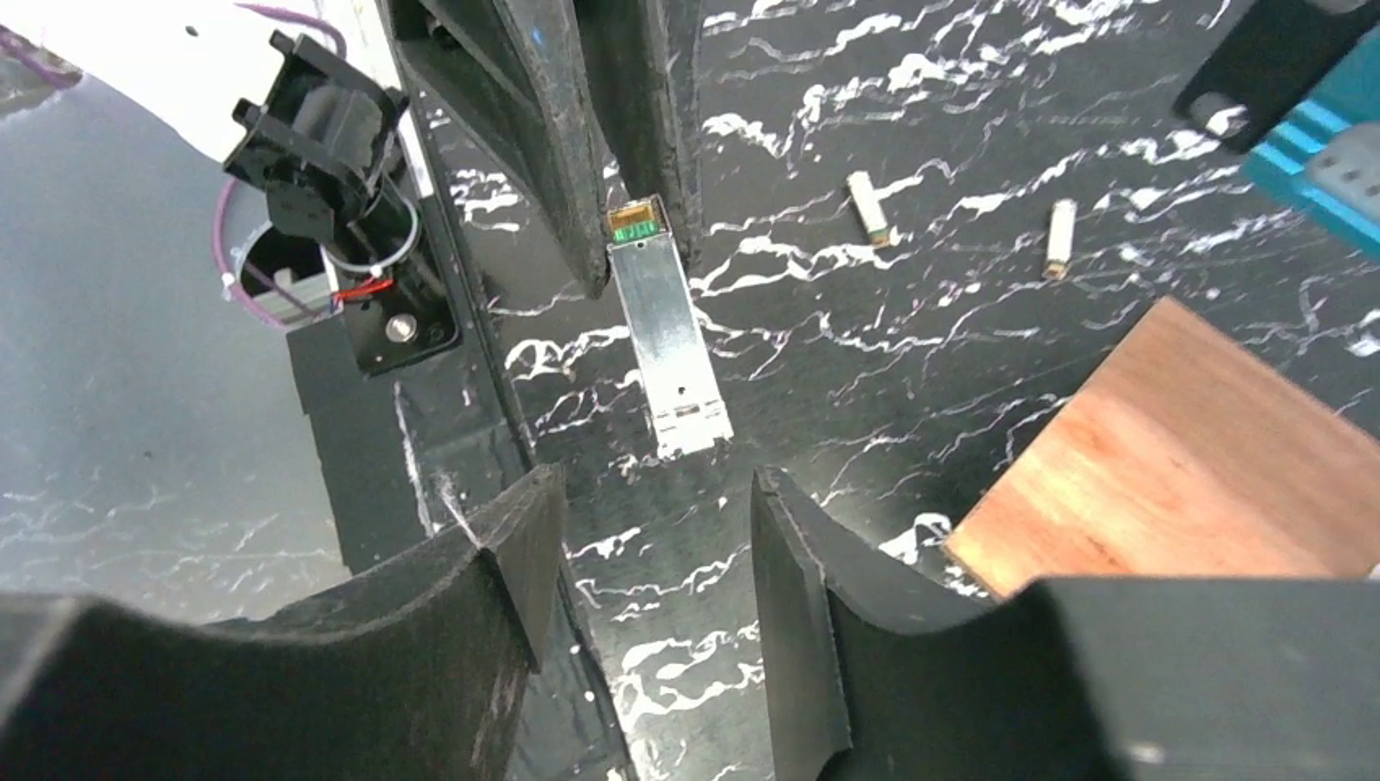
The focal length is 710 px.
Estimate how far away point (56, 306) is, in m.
0.499
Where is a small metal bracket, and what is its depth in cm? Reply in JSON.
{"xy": [687, 415], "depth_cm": 13.1}
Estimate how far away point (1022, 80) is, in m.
0.521
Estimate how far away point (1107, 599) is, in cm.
3.4
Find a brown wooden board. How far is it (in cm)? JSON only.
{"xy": [1195, 472], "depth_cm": 40.1}
